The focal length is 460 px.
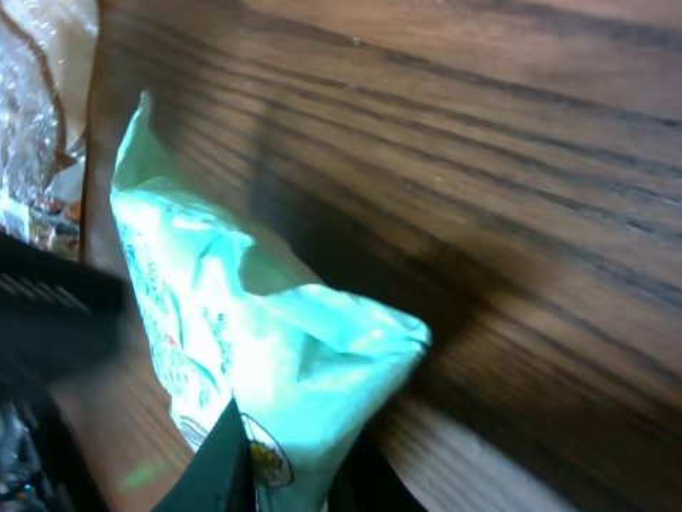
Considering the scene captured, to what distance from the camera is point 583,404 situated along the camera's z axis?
3.07 inches

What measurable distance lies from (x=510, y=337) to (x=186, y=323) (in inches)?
2.45

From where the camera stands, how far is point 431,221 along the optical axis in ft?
0.297

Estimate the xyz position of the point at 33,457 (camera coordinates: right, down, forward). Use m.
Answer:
(-0.266, 0.174, 0.376)

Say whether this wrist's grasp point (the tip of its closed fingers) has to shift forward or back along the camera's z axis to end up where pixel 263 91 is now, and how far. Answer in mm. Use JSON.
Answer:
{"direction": "forward", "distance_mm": 22}

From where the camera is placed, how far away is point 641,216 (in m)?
0.067

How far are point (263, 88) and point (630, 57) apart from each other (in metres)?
0.080

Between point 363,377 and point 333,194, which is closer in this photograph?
point 363,377

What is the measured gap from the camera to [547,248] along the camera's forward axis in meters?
0.077

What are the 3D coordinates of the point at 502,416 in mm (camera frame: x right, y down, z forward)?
(30, 30, 89)

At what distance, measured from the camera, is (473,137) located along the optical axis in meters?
0.081

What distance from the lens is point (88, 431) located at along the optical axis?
33.2cm

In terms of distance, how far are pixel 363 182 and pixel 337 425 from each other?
5.1cm

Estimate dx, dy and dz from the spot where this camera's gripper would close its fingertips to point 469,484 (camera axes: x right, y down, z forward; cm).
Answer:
(3.4, 1.3, 0.3)

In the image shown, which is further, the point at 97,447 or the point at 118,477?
the point at 97,447

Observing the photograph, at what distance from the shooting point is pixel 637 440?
0.074 m

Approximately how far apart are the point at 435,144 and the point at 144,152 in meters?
0.065

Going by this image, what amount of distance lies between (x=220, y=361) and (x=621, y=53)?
0.264 feet

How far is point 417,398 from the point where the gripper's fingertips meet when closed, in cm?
2.6

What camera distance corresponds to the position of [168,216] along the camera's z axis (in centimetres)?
8.9

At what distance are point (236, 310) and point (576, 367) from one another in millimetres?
57

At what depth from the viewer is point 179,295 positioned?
0.091m

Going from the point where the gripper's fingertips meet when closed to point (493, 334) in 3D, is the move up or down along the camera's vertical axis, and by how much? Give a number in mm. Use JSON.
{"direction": "up", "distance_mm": 20}

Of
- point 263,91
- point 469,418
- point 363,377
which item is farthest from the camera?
point 263,91

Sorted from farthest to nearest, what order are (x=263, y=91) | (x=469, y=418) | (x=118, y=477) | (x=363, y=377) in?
(x=118, y=477)
(x=263, y=91)
(x=469, y=418)
(x=363, y=377)

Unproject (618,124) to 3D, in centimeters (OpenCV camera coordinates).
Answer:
(3.8, -1.8, 6.7)

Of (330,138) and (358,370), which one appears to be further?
(330,138)
